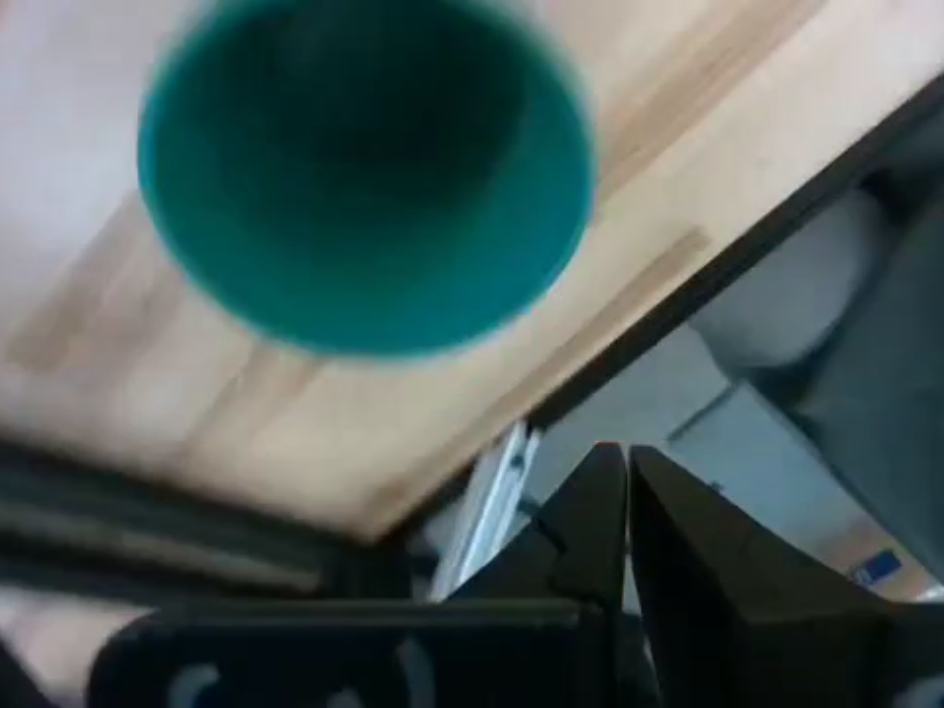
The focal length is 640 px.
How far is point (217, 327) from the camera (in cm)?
23.2
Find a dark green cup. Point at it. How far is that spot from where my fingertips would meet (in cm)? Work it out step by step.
Where the fingertips would meet: at (626, 471), depth: about 11.0 cm
Dark green cup: at (368, 146), depth: about 19.3 cm
Forward = object depth - fingertip depth = 19.3 - 11.0 = 8.3 cm
Right of the fingertips: about -7.1 cm
Down from the fingertips: about -8.4 cm
Total distance = sqrt(forward^2 + right^2 + down^2) = sqrt(8.3^2 + (-7.1)^2 + (-8.4)^2) = 13.8 cm
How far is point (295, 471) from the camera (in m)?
0.295
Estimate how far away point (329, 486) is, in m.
0.309
